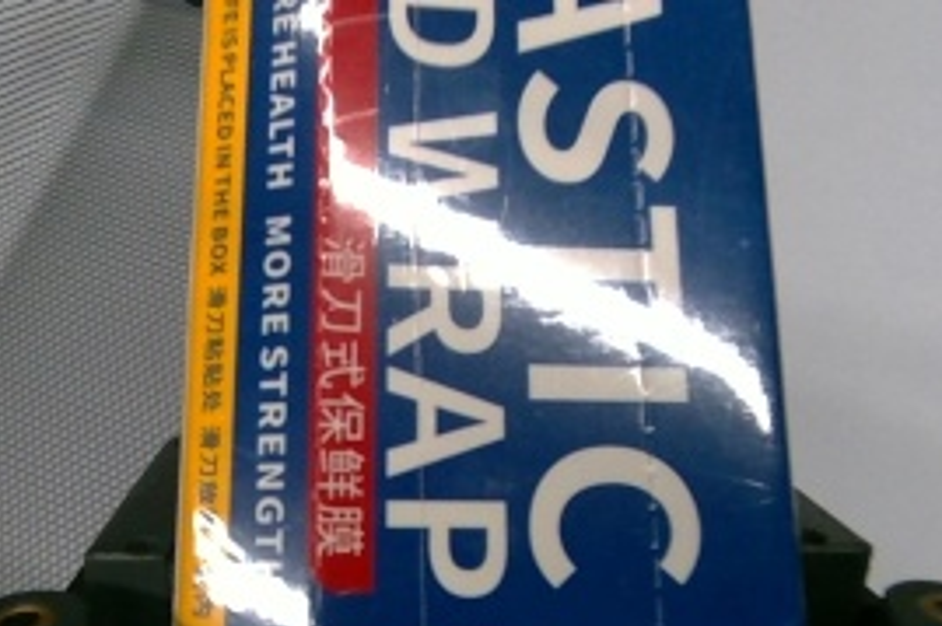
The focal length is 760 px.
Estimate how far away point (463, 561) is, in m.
0.069
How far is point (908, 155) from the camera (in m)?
0.260
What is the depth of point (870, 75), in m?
0.269
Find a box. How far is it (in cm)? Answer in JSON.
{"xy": [548, 351], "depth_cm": 7.1}
